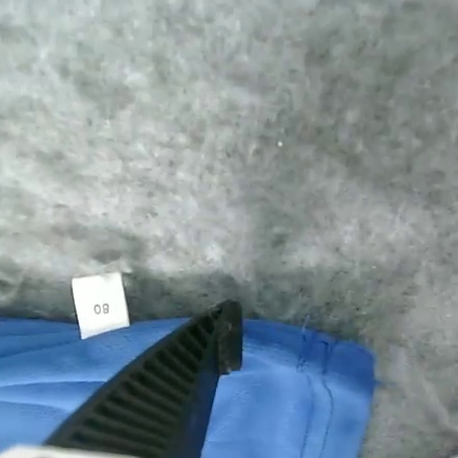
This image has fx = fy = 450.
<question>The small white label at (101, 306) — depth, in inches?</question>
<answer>5.4 inches.</answer>
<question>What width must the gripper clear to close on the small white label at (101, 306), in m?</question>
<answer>0.015 meters.</answer>
